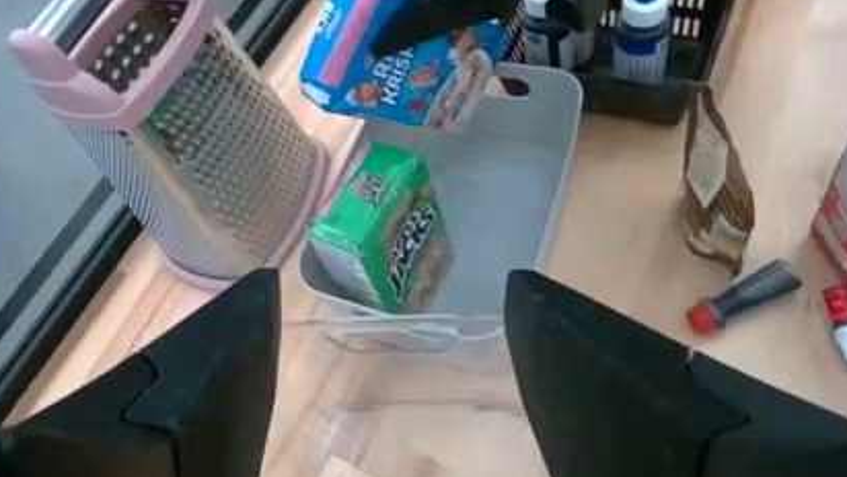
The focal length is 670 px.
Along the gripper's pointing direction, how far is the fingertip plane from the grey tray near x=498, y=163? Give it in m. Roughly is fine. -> 0.38 m
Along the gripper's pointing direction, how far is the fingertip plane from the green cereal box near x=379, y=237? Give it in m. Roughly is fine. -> 0.24 m
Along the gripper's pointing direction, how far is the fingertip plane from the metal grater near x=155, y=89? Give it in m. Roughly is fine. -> 0.29 m
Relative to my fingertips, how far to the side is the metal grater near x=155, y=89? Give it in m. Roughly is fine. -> Left by 0.12 m
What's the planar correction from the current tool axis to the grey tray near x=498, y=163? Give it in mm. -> Right by 111 mm / down by 98 mm
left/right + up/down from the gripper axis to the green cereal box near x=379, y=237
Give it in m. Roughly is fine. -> Right by 0.01 m / down by 0.10 m
